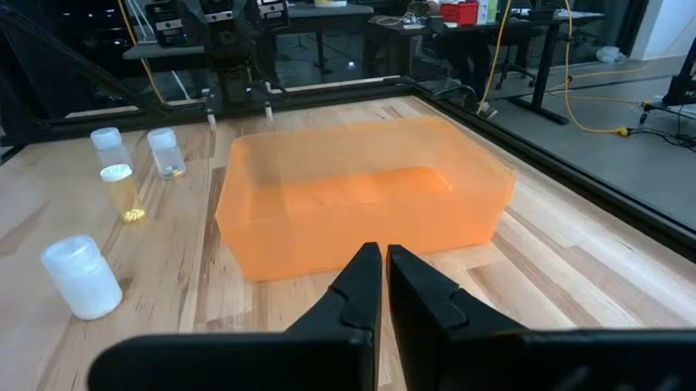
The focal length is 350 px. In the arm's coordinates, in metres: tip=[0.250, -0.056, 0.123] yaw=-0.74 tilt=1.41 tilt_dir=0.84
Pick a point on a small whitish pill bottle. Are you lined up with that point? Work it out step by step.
Small whitish pill bottle: pixel (76, 264)
Where the gripper would land if it went straight down: below the picture
Error right in the picture ≈ -0.216 m
Error up in the picture ≈ 0.109 m
Picture right, in the arm's axes = (cos(yaw), sin(yaw)) = (cos(-0.74), sin(-0.74)) = (0.738, -0.674)
Picture up, in the arm's axes = (-sin(yaw), cos(yaw)) = (0.674, 0.738)
Move = error right × picture right + error up × picture up = -0.216 × (0.738, -0.674) + 0.109 × (0.674, 0.738) = (-0.086, 0.226) m
Goal = tip + move = (0.250, -0.056) + (-0.086, 0.226) = (0.164, 0.170) m
Length of the move = √((-0.086)² + 0.226²) = 0.242 m
Lined up (within 0.02 m)? 0.242 ≥ 0.02, so no
